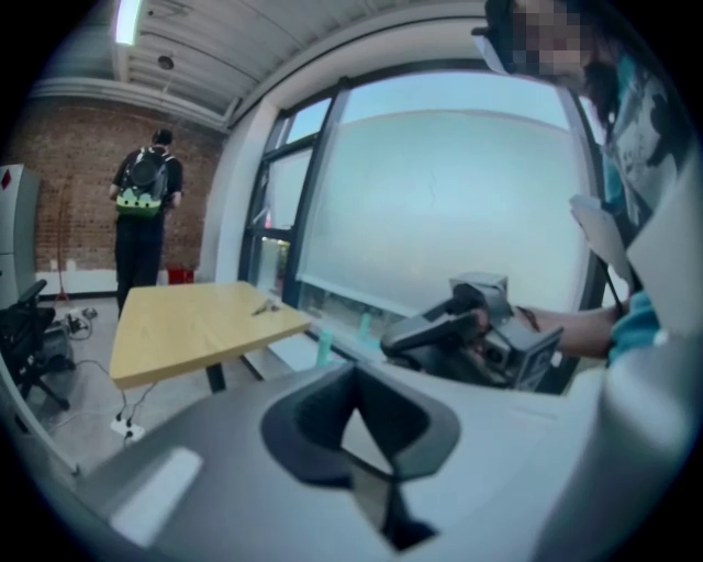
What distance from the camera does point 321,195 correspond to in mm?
1142

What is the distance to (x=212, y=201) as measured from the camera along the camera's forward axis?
5.533 feet

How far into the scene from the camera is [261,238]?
175.0cm

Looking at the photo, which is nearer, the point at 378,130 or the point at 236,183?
the point at 378,130

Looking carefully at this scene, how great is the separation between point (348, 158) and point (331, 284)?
0.905m

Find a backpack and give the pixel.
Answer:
(144, 214)

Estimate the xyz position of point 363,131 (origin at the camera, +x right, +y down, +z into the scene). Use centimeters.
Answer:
(6.9, -106.9, 94.4)

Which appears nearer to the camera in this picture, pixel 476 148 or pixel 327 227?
pixel 476 148

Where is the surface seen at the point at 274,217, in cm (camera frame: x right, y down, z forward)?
(-84.0, -66.8, 160.0)

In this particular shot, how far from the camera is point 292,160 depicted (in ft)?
4.618

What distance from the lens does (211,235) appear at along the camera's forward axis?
1.595 metres

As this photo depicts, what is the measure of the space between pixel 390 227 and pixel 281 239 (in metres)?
0.906

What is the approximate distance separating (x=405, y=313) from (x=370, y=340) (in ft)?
1.302

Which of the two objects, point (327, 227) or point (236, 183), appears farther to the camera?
point (236, 183)

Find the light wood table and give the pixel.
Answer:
(188,330)

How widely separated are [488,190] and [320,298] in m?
1.305

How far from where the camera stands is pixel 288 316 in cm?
60.9

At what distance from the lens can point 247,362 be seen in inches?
43.21

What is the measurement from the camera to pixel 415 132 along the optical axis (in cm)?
77.0
